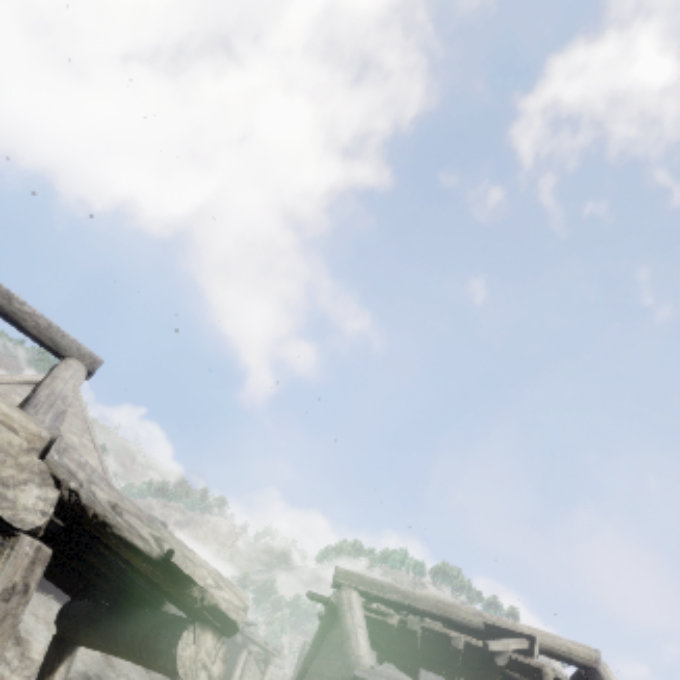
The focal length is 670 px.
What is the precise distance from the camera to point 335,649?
39.2ft

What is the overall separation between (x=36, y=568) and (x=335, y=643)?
839 cm

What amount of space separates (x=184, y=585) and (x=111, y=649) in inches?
88.5

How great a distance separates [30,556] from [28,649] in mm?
18135

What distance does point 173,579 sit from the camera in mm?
5783

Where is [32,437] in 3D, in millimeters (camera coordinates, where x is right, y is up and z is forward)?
(-2694, -867, 5434)

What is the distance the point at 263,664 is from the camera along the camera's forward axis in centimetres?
3611

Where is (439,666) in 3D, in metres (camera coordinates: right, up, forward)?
(1.88, -6.44, 12.99)

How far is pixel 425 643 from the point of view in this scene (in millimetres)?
13095

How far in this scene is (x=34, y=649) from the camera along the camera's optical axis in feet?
64.0

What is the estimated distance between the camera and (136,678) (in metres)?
23.2

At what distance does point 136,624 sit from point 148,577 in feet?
3.83

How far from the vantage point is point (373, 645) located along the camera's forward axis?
14.1 meters

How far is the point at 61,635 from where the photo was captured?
8891mm

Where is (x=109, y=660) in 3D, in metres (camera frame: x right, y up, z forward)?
(-8.49, -11.81, 22.67)

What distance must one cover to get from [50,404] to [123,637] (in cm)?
269

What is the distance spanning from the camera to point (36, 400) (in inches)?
274

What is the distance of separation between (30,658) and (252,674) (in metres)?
19.1
